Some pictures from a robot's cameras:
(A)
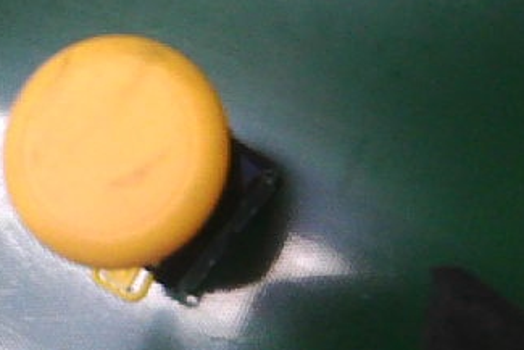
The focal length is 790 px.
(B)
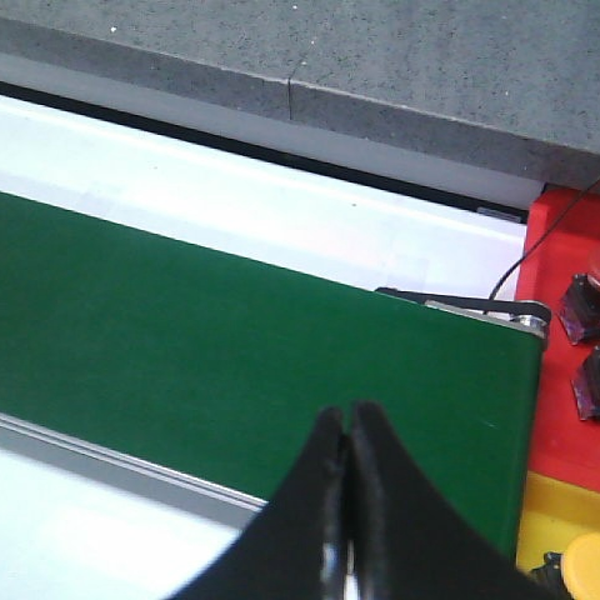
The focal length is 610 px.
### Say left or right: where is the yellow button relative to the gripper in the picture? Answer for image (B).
right

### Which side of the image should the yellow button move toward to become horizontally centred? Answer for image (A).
right

